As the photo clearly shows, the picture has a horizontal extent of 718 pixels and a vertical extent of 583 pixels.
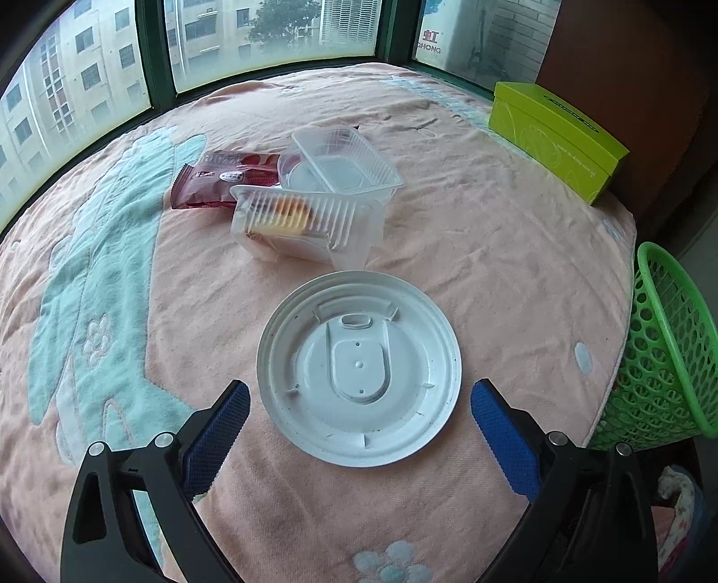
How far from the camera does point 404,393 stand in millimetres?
130

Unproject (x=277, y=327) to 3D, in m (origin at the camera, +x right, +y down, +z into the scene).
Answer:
(-0.040, 0.011, 0.132)

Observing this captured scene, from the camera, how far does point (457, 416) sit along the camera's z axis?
129mm

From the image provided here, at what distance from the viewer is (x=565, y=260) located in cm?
19.6

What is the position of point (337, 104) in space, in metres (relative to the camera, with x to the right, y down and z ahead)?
(-0.030, -0.295, 0.326)

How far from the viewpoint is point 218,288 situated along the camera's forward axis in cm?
15.9

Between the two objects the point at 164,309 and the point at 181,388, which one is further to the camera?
the point at 164,309

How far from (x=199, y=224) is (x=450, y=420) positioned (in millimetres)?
221

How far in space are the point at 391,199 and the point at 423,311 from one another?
113 millimetres

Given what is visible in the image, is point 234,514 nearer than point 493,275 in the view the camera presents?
Yes

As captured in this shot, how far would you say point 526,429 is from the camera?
0.071 meters

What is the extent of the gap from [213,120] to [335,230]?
34.2cm

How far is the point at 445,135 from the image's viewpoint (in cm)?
29.4

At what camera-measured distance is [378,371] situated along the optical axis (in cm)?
13.3

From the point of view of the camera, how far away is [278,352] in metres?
0.130

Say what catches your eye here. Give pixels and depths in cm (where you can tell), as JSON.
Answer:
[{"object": "white round plastic lid", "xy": [359, 370], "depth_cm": 13.3}, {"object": "red wrapper", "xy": [224, 177], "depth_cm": 18.0}, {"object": "empty clear tray", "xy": [345, 162]}]

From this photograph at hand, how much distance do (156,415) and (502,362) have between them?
0.202m

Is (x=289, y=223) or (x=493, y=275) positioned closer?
(x=289, y=223)
